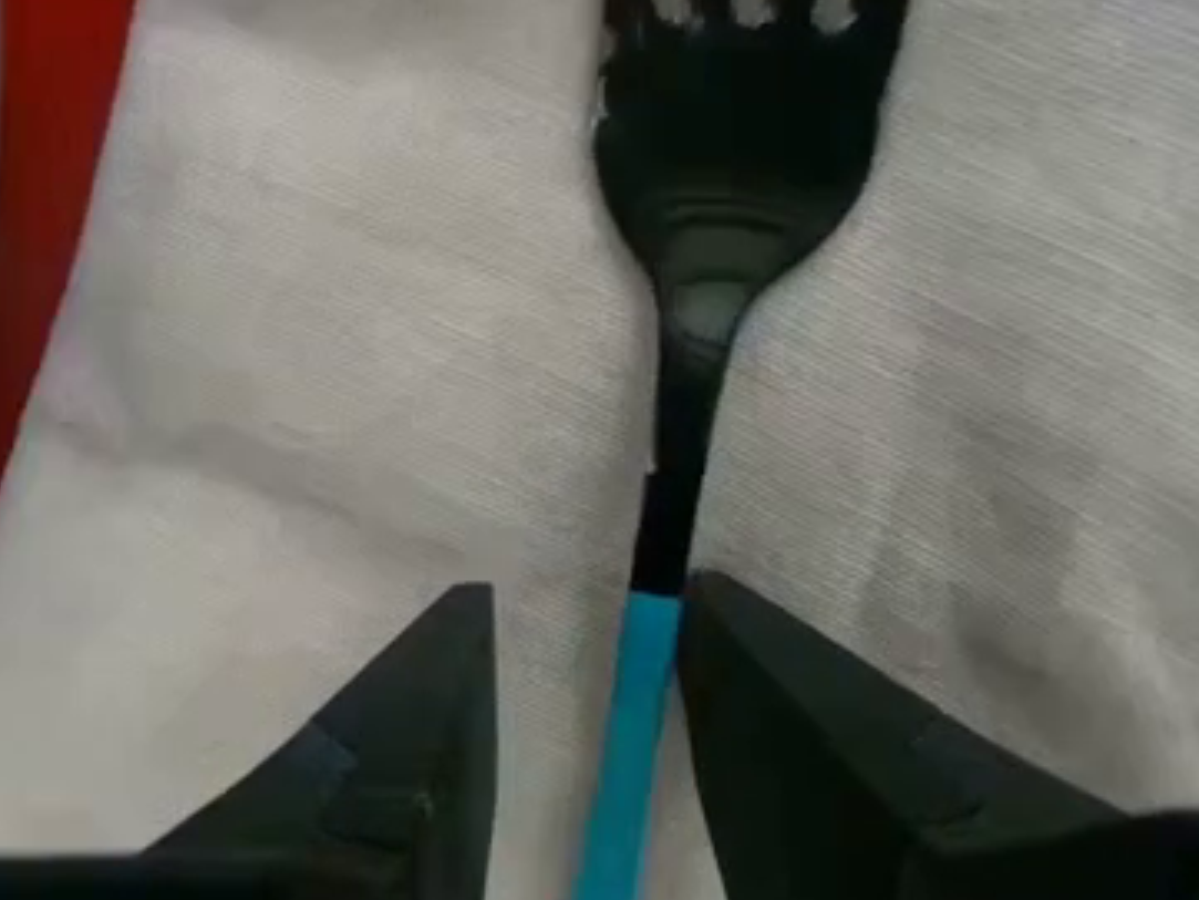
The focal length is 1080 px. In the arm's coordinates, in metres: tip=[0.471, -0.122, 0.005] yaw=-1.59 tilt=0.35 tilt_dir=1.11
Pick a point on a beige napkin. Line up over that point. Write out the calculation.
Beige napkin: pixel (300, 337)
Where the gripper would land: (592, 619)
Error right in the picture ≈ -0.027 m
Error up in the picture ≈ 0.028 m
Picture right, in the arm's axes = (cos(yaw), sin(yaw)) = (cos(-1.59), sin(-1.59)) = (-0.019, -1.000)
Picture up, in the arm's axes = (-sin(yaw), cos(yaw)) = (1.000, -0.019)
Move = error right × picture right + error up × picture up = -0.027 × (-0.019, -1.000) + 0.028 × (1.000, -0.019) = (0.029, 0.026) m
Goal = tip + move = (0.471, -0.122) + (0.029, 0.026) = (0.500, -0.096) m
Distance to move = √(0.029² + 0.026²) = 0.039 m
Lined up already (within 0.02 m)? 0.039 ≥ 0.02, so no
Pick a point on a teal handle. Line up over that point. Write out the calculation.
Teal handle: pixel (629, 752)
Where the gripper would land: (592, 619)
Error right in the picture ≈ 0.006 m
Error up in the picture ≈ -0.010 m
Picture right, in the arm's axes = (cos(yaw), sin(yaw)) = (cos(-1.59), sin(-1.59)) = (-0.019, -1.000)
Picture up, in the arm's axes = (-sin(yaw), cos(yaw)) = (1.000, -0.019)
Move = error right × picture right + error up × picture up = 0.006 × (-0.019, -1.000) + (-0.010) × (1.000, -0.019) = (-0.010, -0.006) m
Goal = tip + move = (0.471, -0.122) + (-0.010, -0.006) = (0.461, -0.128) m
Distance to move = √((-0.010)² + (-0.006)²) = 0.012 m
Lined up already (within 0.02 m)? 0.012 < 0.02, so yes
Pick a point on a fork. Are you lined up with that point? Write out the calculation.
Fork: pixel (735, 137)
Where the gripper would land: (592, 619)
Error right in the picture ≈ 0.013 m
Error up in the picture ≈ 0.046 m
Picture right, in the arm's axes = (cos(yaw), sin(yaw)) = (cos(-1.59), sin(-1.59)) = (-0.019, -1.000)
Picture up, in the arm's axes = (-sin(yaw), cos(yaw)) = (1.000, -0.019)
Move = error right × picture right + error up × picture up = 0.013 × (-0.019, -1.000) + 0.046 × (1.000, -0.019) = (0.046, -0.014) m
Goal = tip + move = (0.471, -0.122) + (0.046, -0.014) = (0.517, -0.136) m
Distance to move = √(0.046² + (-0.014)²) = 0.048 m
Lined up (within 0.02 m)? 0.048 ≥ 0.02, so no
